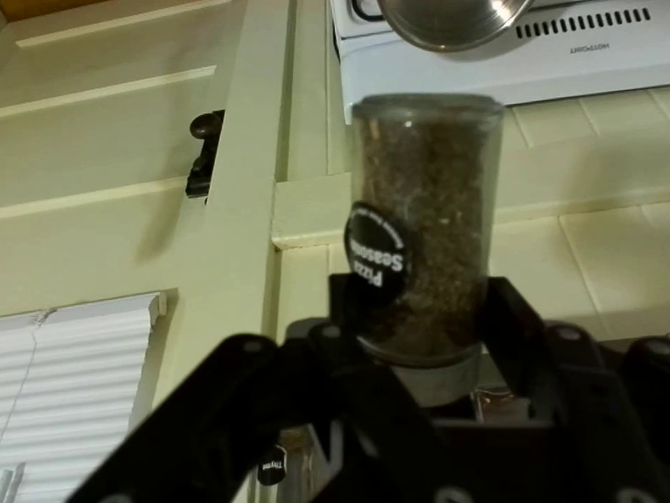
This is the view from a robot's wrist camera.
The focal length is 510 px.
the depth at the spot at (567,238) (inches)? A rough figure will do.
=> 21 inches
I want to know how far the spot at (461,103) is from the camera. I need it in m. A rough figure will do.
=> 0.13 meters
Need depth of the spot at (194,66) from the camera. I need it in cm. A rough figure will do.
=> 119 centimeters
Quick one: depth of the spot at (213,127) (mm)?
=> 884 millimeters
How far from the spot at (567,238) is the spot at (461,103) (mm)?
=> 460 millimeters
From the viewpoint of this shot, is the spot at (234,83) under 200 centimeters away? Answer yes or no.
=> Yes
